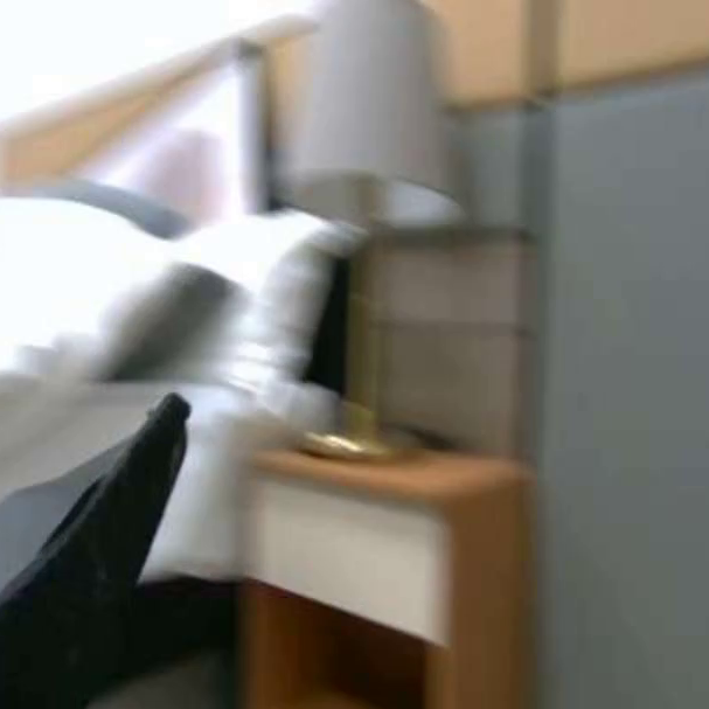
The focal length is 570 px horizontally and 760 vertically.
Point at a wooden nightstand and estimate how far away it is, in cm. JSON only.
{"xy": [388, 593], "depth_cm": 79.7}
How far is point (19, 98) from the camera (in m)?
1.842
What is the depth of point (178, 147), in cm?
137.9
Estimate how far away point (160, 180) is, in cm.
142.5
